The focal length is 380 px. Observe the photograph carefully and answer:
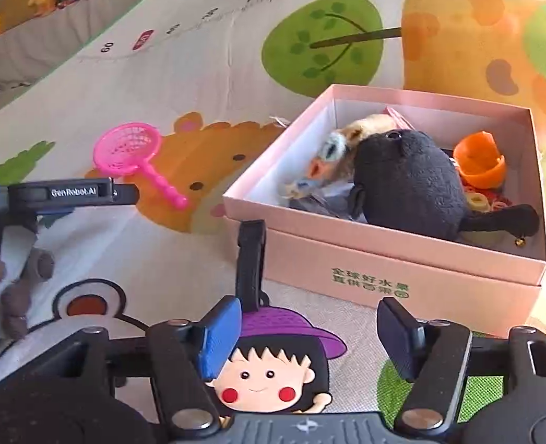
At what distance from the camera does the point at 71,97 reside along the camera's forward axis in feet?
2.192

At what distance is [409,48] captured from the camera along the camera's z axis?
0.370m

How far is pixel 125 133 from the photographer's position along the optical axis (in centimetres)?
44.0

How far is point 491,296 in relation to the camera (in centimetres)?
18.8

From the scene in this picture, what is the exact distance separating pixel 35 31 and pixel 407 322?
1.785m

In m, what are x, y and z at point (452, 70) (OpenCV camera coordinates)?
(0.184, -0.157, 0.351)

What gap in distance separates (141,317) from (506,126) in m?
0.347

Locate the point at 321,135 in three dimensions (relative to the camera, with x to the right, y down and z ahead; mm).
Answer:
(45, -82, 362)

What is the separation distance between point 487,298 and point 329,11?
1.257ft

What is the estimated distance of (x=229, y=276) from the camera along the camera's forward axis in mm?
289

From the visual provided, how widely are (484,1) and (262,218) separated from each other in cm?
34.0

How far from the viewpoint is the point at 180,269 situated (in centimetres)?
30.4

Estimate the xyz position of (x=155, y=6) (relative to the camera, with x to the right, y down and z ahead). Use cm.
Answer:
(-27.6, -48.1, 75.7)

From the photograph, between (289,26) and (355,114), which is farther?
(289,26)

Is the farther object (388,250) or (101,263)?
(101,263)

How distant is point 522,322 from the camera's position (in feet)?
0.622

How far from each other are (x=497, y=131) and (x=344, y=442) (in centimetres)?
34.3

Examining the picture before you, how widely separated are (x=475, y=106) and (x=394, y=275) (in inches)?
7.85

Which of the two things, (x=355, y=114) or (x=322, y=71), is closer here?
(x=355, y=114)

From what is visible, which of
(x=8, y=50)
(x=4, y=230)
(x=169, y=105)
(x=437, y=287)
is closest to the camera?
(x=437, y=287)

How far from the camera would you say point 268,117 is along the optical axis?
0.474 m

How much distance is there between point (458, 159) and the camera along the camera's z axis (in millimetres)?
295

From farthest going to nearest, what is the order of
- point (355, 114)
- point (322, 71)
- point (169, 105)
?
point (169, 105), point (322, 71), point (355, 114)
